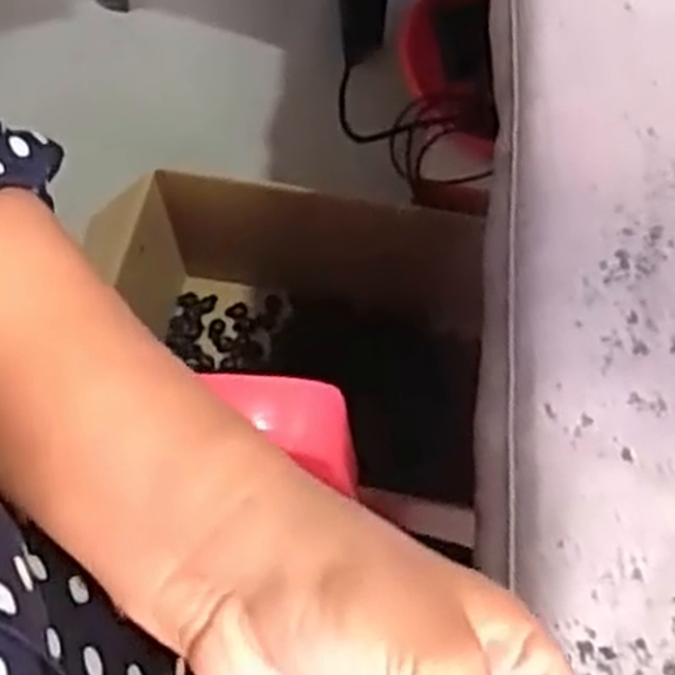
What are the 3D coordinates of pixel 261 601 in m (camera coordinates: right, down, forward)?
(-0.019, 0.064, 0.257)

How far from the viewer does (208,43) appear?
1136mm

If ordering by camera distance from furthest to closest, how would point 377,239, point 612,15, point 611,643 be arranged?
point 377,239
point 612,15
point 611,643

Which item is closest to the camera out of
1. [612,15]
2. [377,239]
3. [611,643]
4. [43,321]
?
[43,321]

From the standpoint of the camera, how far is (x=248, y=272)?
36.16 inches

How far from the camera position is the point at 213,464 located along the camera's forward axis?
0.27 meters

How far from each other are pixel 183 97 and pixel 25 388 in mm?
879

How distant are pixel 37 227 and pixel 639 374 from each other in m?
0.22

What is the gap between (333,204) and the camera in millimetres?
838

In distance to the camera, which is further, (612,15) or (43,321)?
(612,15)

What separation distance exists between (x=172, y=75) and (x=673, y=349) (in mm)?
869

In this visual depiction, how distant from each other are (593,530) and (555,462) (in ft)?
0.09

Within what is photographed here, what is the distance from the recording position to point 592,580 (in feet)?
1.14

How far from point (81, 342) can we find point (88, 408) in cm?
2.2

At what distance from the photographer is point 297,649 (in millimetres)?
252

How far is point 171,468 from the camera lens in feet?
0.91

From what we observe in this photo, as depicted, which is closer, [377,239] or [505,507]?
[505,507]

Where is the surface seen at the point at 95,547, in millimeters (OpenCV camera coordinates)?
(-68, 58, 289)

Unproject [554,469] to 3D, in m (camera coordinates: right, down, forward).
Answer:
(0.076, 0.045, 0.361)

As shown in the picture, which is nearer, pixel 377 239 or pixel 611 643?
pixel 611 643

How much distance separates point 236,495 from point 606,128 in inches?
9.72

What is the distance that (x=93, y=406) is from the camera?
0.962ft

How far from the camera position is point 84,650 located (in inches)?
11.36
